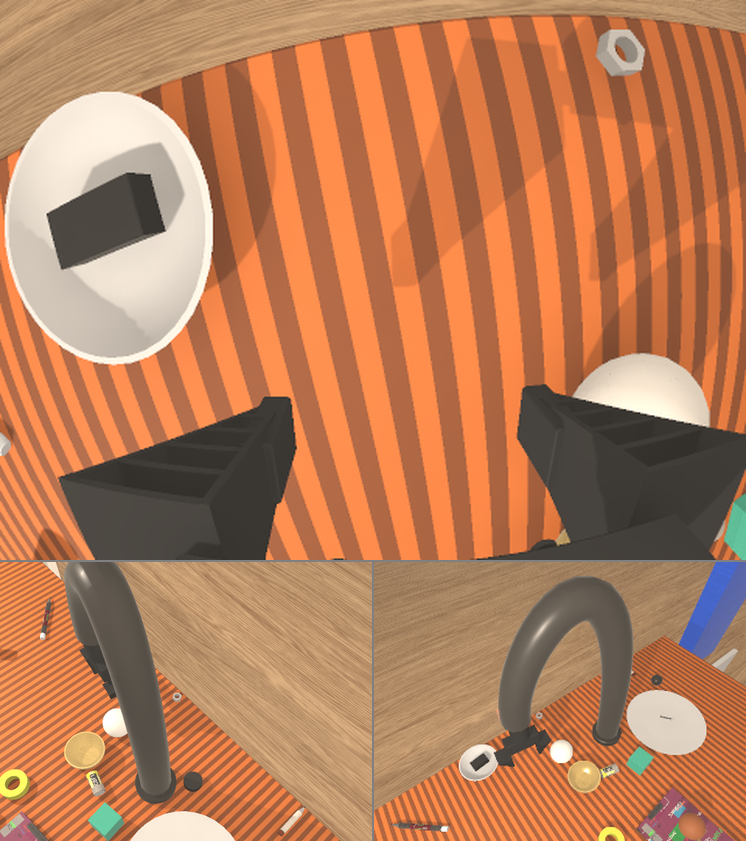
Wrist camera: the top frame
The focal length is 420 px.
depth reading for the bowl @ column 132, row 278 (centimeters) = 16.3
the block @ column 106, row 220 distance to camera (centimeters) = 13.9
the surface at column 390, row 467 distance to camera (centimeters) = 18.4
the surface at column 272, row 16 compared to the surface at column 594, row 358, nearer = surface at column 594, row 358
